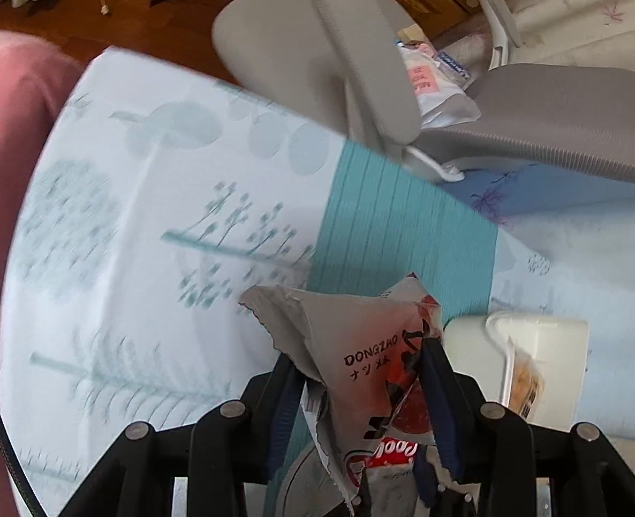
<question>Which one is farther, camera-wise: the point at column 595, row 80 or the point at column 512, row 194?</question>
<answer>That would be the point at column 512, row 194.</answer>
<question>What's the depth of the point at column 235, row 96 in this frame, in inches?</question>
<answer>Depth: 8.6 inches.</answer>
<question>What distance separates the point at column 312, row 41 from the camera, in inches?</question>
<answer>The point at column 312, row 41 sits about 18.9 inches away.</answer>
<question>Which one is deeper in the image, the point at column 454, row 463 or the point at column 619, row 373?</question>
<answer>That's the point at column 619, row 373.</answer>
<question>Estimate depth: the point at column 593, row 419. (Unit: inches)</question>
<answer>About 12.3 inches.</answer>
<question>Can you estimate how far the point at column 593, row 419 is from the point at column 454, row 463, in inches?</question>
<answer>Close to 19.0 inches.</answer>
